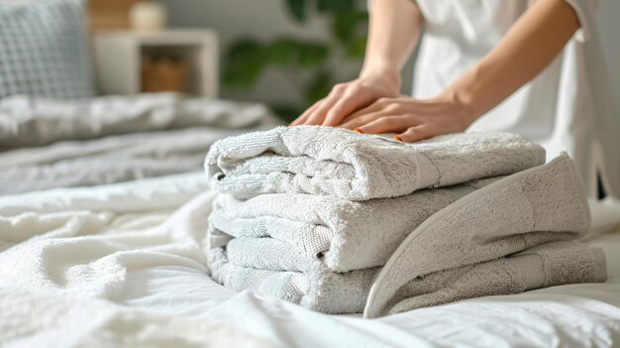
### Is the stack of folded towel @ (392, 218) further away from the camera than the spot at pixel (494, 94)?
No.

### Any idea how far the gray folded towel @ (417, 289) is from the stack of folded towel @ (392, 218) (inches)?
Approx. 3.5in.

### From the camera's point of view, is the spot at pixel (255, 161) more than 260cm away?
No.

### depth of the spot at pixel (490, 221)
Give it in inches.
Approx. 52.0in.

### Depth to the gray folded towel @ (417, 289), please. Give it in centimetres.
Approx. 128.3cm.

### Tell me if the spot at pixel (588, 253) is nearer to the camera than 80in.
Yes.

